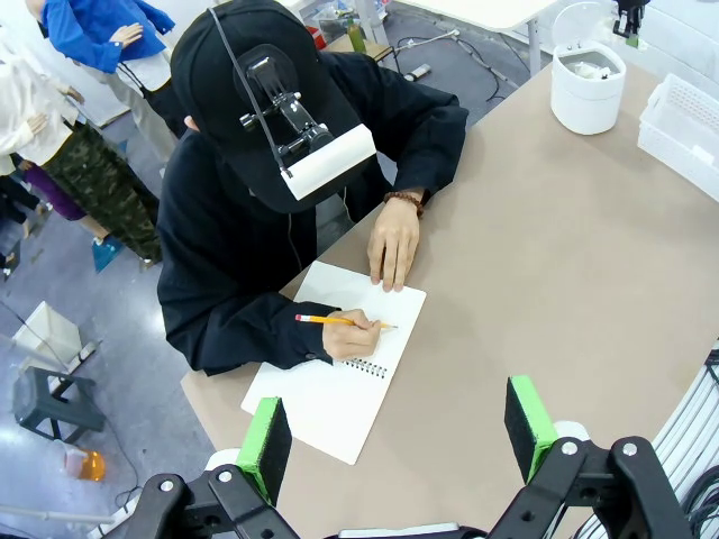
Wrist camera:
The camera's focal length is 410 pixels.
- Okay, how far behind the surface at (380,245) does the surface at (366,34) sit, in m? Reply in plain English.
- The gap is 1.31 m.
- distance from camera to the surface at (112,373), in m? Reply in plain English.
- The surface at (112,373) sits about 1.80 m away.
- Distance, the surface at (380,245) to the surface at (82,238), in m? Reply in plain English.
- My estimate is 2.66 m.
